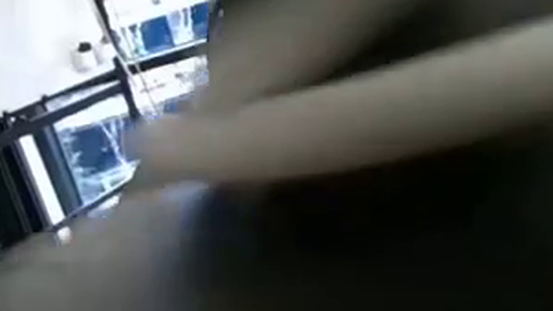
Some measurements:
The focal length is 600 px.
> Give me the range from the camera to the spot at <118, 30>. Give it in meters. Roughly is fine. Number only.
2.9
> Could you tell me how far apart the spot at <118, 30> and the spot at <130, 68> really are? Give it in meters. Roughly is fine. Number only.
0.2
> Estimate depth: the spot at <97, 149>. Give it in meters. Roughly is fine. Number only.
3.2
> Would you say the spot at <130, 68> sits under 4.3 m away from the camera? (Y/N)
Y
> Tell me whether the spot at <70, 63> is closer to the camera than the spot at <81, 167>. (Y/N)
Y
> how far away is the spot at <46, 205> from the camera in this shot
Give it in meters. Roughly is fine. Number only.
3.0
